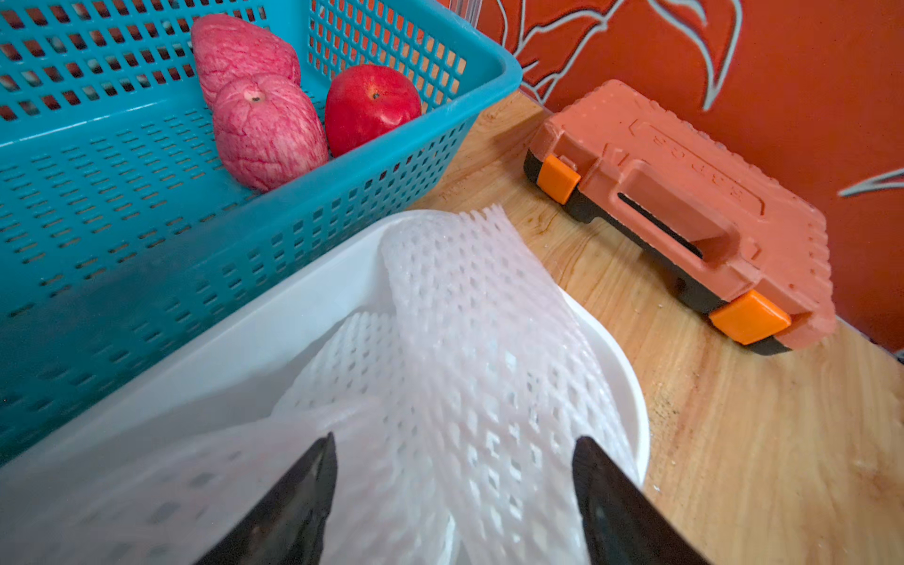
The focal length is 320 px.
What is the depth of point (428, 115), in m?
0.163
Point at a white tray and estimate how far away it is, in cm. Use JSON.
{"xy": [218, 385], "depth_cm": 12.8}
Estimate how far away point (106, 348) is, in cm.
10.6
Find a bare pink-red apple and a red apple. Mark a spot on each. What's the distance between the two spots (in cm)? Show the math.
Bare pink-red apple: pixel (268, 130), depth ≈ 19.6 cm
Red apple: pixel (372, 97), depth ≈ 21.8 cm
Difference in the image plane ≈ 6.6 cm
Depth difference = 21.8 - 19.6 = 2.2 cm
Total distance = √(difference in the image plane² + depth difference²) = √(6.6² + 2.2²) = 7.0 cm
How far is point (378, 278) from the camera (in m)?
0.169
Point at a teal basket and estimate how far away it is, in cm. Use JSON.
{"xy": [139, 169], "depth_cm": 21.9}
